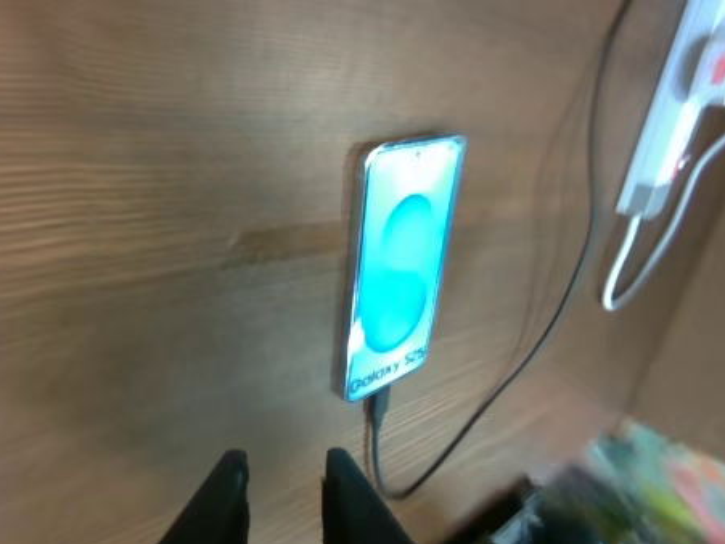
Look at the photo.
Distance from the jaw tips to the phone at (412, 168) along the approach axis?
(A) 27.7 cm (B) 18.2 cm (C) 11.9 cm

B

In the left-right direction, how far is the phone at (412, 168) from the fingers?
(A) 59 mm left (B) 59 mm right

B

